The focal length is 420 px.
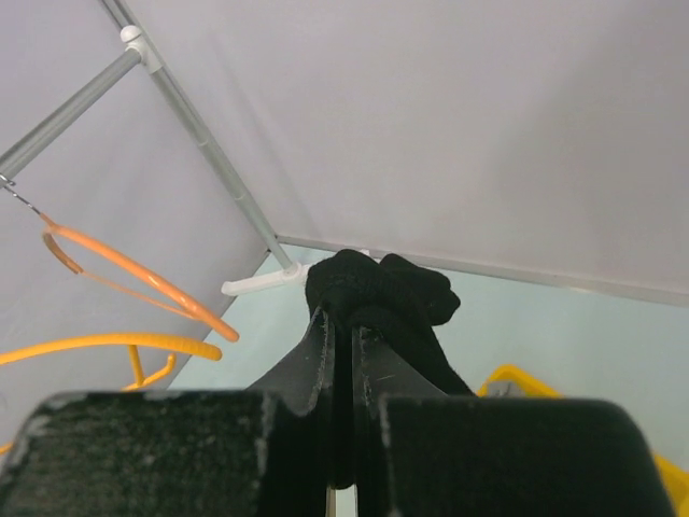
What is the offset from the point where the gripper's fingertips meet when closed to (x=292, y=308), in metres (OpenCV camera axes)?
(-0.125, 0.086, 0.778)

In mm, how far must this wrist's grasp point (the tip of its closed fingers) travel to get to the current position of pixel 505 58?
492

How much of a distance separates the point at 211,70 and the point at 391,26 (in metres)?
0.397

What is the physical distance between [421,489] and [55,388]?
3.185 feet

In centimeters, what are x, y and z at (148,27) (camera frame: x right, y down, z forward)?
(-38.0, -44.2, 78.4)

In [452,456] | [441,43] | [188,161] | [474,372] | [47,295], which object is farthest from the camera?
[188,161]

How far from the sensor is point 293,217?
1046 mm

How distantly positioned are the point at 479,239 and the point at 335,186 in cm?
30.7

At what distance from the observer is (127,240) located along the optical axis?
85.9 cm

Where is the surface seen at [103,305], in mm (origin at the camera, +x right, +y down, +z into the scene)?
(-494, 87, 840)

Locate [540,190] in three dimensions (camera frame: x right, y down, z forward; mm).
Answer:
(289, -108, 632)

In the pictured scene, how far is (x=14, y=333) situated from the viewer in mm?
725

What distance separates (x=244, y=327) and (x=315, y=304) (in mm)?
834

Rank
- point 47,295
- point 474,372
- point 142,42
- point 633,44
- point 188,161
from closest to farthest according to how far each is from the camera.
point 633,44, point 142,42, point 474,372, point 47,295, point 188,161

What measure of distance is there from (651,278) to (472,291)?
28.1cm

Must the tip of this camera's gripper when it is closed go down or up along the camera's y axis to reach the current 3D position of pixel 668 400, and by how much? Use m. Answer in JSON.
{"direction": "down", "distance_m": 0.168}

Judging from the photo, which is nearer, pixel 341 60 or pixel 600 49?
pixel 600 49

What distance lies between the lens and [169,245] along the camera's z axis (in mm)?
937

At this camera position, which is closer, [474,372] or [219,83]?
[474,372]

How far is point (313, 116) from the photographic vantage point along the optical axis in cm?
74.8

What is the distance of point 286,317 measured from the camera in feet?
3.002

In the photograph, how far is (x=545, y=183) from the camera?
24.41 inches

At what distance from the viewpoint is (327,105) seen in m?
0.712

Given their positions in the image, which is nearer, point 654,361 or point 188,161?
point 654,361

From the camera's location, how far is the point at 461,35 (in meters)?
0.518

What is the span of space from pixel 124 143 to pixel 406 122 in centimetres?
55.9

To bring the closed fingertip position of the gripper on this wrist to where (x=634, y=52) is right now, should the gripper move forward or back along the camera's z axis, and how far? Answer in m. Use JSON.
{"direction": "forward", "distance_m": 0.296}
